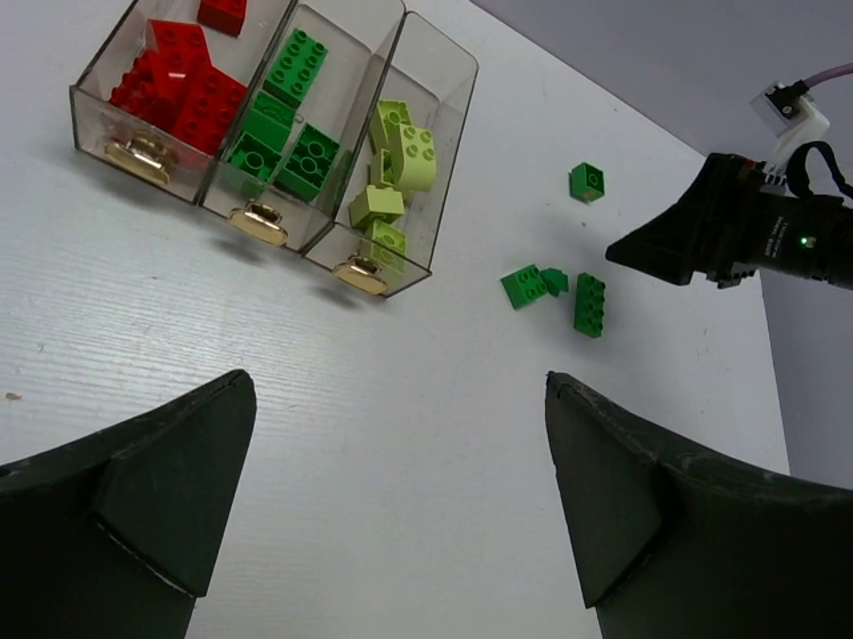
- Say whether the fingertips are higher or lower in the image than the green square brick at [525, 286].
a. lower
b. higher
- a
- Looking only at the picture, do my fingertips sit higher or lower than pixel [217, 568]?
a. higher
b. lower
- a
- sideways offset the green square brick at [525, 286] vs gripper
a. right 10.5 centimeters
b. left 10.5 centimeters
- a
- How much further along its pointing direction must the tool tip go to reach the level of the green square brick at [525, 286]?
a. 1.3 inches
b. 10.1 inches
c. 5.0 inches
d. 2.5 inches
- b
